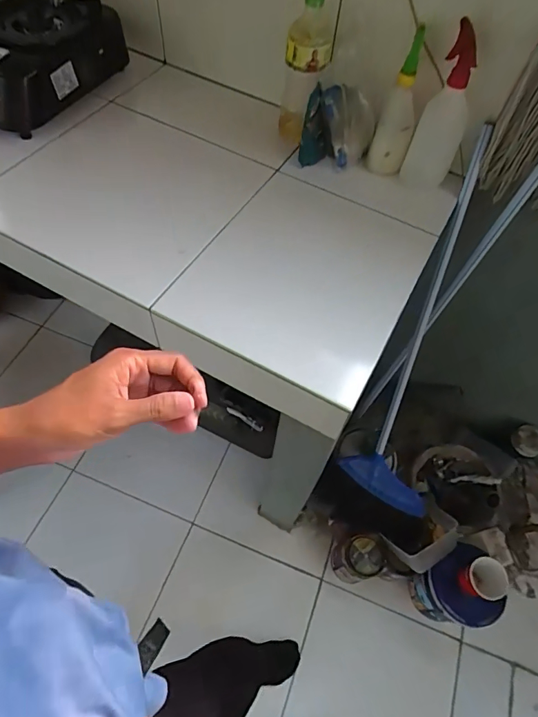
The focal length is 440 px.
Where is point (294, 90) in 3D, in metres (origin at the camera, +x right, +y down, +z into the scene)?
(0.047, -0.503, 0.835)

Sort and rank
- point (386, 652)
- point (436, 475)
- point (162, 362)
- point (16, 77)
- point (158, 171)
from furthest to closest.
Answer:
point (436, 475) > point (386, 652) > point (158, 171) > point (16, 77) > point (162, 362)

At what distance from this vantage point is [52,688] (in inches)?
12.36

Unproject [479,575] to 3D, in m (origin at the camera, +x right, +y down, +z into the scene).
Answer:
(0.483, 0.499, 1.022)

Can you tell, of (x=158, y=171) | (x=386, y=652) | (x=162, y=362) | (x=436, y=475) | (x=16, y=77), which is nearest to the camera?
(x=162, y=362)

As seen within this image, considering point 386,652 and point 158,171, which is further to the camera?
point 386,652

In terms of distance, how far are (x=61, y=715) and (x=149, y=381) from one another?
0.242 meters

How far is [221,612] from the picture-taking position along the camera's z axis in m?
1.122

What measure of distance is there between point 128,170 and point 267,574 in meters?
1.079

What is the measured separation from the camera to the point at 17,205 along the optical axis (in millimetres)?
1202

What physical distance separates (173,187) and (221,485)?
853 millimetres

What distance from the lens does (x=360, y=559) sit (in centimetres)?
116.2

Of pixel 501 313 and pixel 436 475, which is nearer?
pixel 501 313

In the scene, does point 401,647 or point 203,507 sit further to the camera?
point 203,507

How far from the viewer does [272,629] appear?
1125 mm

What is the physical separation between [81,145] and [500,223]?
34.37 inches

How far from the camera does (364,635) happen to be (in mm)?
1160

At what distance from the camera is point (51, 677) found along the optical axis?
317 millimetres

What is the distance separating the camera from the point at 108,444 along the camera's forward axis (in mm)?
1406

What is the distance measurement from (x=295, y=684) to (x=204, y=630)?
270mm

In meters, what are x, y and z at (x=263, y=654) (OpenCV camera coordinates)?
(-0.013, 0.746, 1.118)

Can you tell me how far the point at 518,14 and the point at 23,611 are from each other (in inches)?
37.98

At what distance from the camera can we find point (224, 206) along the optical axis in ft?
3.544
